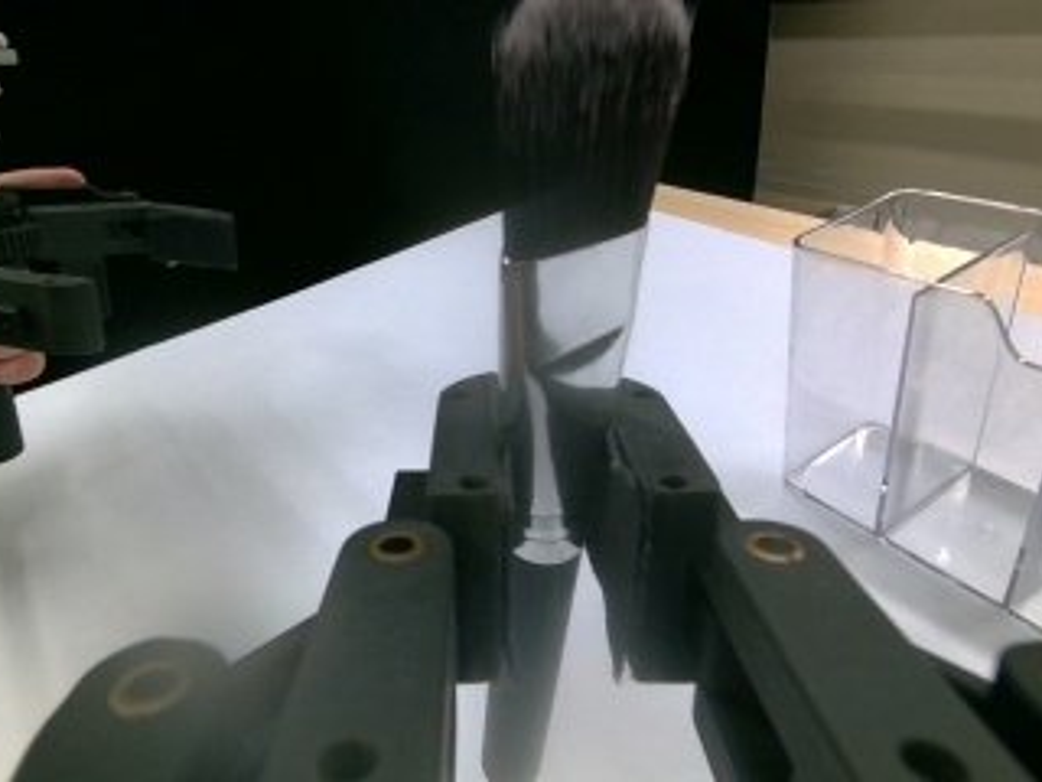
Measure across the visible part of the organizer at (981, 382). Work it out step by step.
True span ≈ 12.5 cm
Edge pixels: (980, 200), (980, 594)
Span in pixels = 594 − 200 = 394 px
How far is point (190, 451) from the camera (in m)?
0.37
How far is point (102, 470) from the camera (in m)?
0.37
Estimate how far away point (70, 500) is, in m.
0.35
